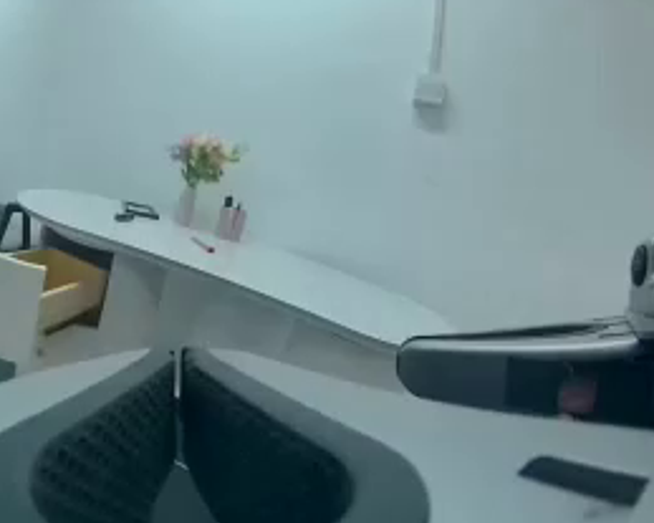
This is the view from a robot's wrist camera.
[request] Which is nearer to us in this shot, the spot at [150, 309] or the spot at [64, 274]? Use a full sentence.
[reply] In the comparison between the spot at [150, 309] and the spot at [64, 274], the closer to the camera is the spot at [64, 274].
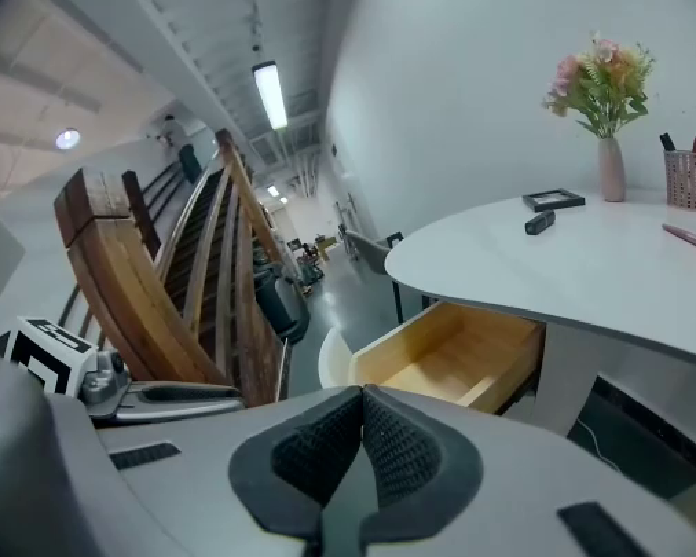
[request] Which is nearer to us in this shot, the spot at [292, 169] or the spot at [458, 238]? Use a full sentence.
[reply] In the comparison between the spot at [292, 169] and the spot at [458, 238], the closer to the camera is the spot at [458, 238].
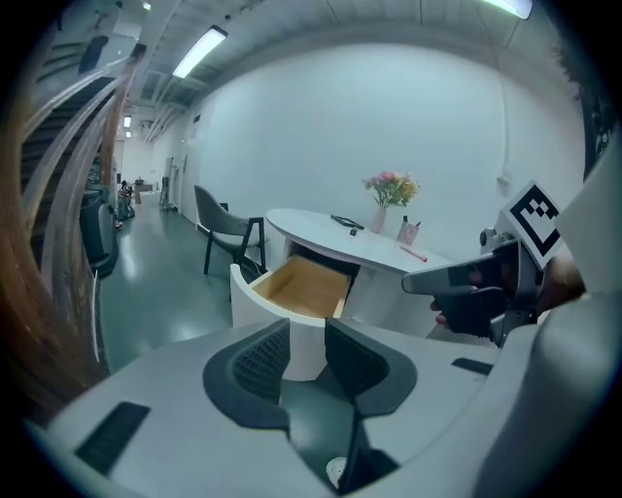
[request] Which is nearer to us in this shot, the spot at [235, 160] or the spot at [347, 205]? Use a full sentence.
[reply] In the comparison between the spot at [235, 160] and the spot at [347, 205], the closer to the camera is the spot at [347, 205].
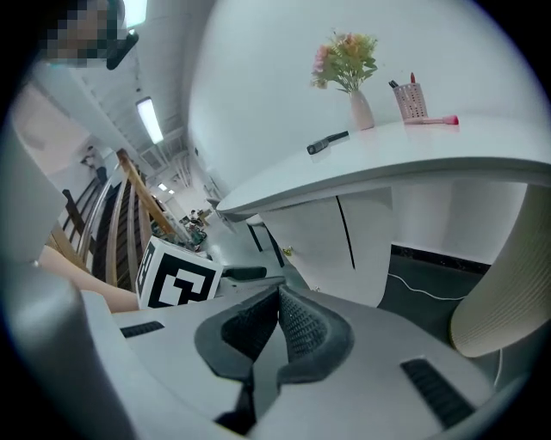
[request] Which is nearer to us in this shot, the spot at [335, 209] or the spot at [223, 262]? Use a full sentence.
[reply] In the comparison between the spot at [335, 209] and the spot at [223, 262], the closer to the camera is the spot at [335, 209].
